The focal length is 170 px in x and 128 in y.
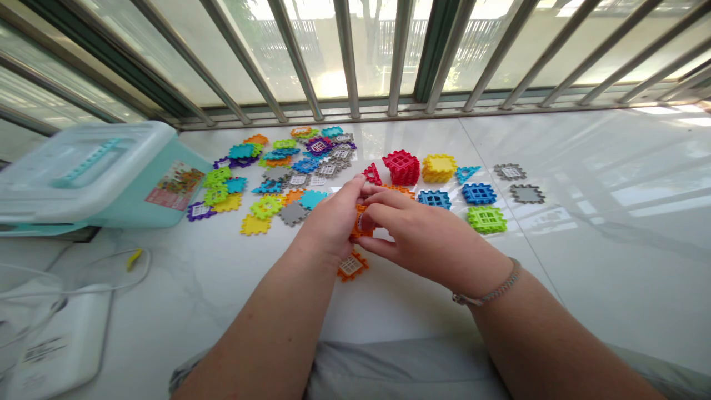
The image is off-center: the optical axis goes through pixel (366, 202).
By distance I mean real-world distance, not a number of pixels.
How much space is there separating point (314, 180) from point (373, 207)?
22.2cm

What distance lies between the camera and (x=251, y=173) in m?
0.389

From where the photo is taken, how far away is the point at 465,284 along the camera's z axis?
0.140m

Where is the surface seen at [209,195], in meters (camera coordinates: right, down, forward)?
(-0.321, -0.020, 0.351)

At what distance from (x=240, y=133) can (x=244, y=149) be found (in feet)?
0.462

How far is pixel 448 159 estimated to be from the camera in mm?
331

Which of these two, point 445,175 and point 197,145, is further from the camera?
point 197,145

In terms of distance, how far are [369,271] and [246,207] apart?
28.3cm

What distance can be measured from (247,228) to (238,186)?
12.0 centimetres

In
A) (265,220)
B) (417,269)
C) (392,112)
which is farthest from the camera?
(392,112)

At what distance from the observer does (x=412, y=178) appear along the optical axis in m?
0.329

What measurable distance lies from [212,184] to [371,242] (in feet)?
1.258

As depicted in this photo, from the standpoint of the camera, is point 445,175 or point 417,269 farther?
point 445,175

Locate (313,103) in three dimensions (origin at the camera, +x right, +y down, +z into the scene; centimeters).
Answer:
(-13.0, -32.0, 41.9)

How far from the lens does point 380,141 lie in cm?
767.4

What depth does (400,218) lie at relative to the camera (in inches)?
6.28

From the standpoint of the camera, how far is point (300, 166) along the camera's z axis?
381 millimetres

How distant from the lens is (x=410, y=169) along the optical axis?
299 millimetres

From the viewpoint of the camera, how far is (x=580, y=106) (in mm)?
436

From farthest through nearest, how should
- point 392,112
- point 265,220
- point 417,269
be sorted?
point 392,112 → point 265,220 → point 417,269

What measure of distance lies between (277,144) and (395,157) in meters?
0.301

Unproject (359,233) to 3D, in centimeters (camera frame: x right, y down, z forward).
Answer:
(-0.9, 5.1, 21.3)
